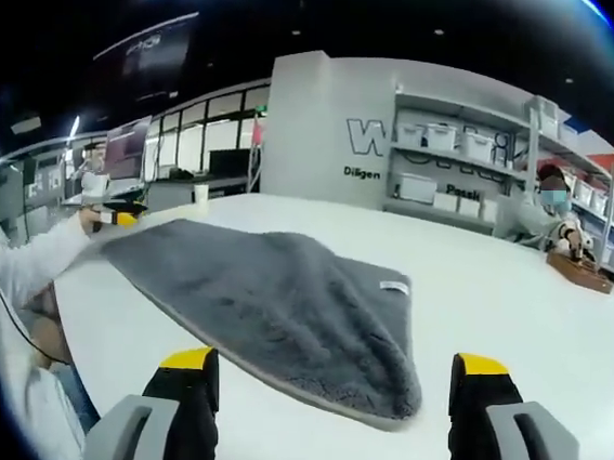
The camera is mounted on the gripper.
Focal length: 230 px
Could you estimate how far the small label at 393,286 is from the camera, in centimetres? Estimated at 35.8 cm.
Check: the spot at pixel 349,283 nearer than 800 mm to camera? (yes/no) Yes.
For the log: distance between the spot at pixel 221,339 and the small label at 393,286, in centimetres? roughly 28.0 cm
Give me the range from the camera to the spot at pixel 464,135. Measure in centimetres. Roughly 166.7 cm.
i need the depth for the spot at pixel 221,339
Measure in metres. Its depth is about 0.218 m.
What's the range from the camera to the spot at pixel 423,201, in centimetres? Somewhere near 216.7 cm.
